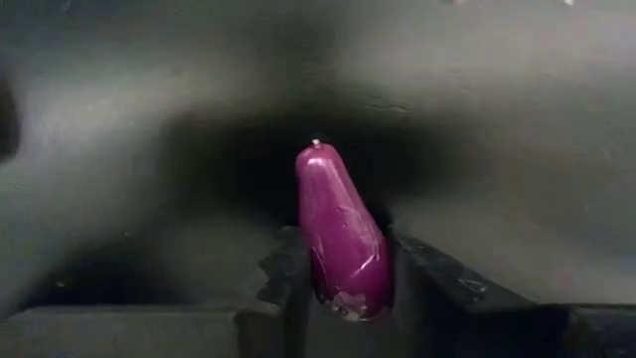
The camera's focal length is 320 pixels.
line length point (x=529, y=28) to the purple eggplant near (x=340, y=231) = 8.0 cm
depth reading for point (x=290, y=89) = 9.4 cm
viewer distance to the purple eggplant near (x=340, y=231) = 9.1 cm
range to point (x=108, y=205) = 10.3 cm
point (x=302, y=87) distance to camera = 9.3 cm
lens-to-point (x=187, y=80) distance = 9.1 cm
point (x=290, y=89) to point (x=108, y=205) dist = 7.0 cm
